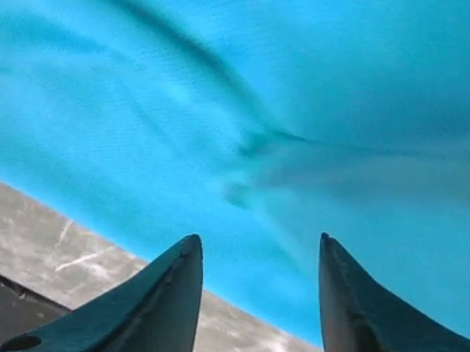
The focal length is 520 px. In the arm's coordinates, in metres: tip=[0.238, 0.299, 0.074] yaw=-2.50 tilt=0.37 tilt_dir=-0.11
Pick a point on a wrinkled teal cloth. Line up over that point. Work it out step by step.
Wrinkled teal cloth: at (424, 65)
Going straight down, the gripper lands at: (305, 147)
Error right in the image ≈ 0.038 m
Error up in the image ≈ 0.038 m
Image right, in the arm's axes = (cos(yaw), sin(yaw)) = (cos(-2.50), sin(-2.50)) = (-0.801, -0.598)
Image up, in the arm's axes = (-sin(yaw), cos(yaw)) = (0.598, -0.801)
Move = error right × image right + error up × image up = 0.038 × (-0.801, -0.598) + 0.038 × (0.598, -0.801) = (-0.008, -0.053) m
Goal = tip + move = (0.238, 0.299) + (-0.008, -0.053) = (0.230, 0.246) m
Length of the move = √((-0.008)² + (-0.053)²) = 0.054 m
Lined up before moving (within 0.02 m)? 0.054 ≥ 0.02, so no
